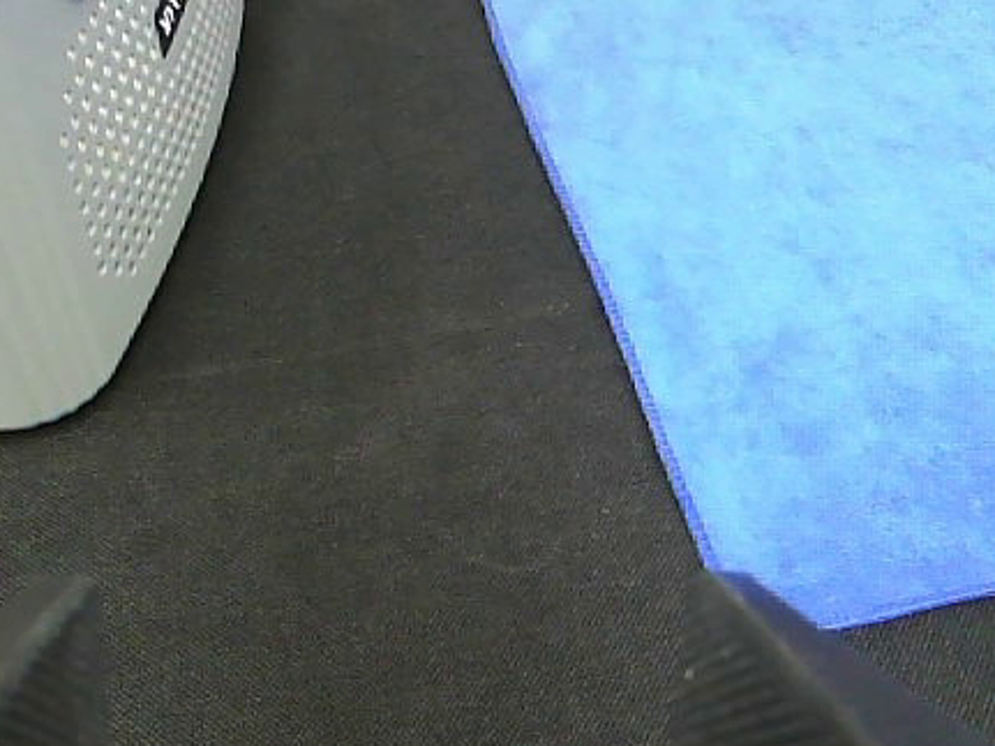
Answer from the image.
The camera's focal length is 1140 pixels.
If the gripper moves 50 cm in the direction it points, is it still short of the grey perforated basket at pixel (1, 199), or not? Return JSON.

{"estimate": false}

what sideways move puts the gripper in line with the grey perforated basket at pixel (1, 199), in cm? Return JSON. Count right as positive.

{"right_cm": -12.3}

